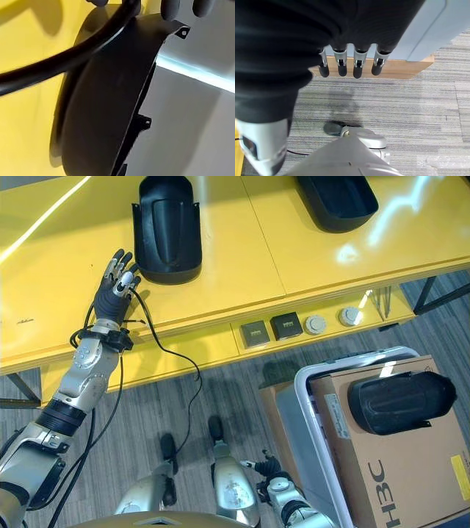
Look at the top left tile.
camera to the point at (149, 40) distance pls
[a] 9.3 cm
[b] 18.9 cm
[b] 18.9 cm
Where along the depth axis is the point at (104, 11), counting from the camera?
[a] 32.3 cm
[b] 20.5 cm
[b] 20.5 cm
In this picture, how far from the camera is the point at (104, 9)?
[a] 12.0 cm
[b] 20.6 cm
[b] 20.6 cm
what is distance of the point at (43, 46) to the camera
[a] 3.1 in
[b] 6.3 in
[b] 6.3 in
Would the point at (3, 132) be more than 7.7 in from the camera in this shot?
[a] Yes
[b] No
[b] No
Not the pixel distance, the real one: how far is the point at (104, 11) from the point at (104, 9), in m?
0.003 m
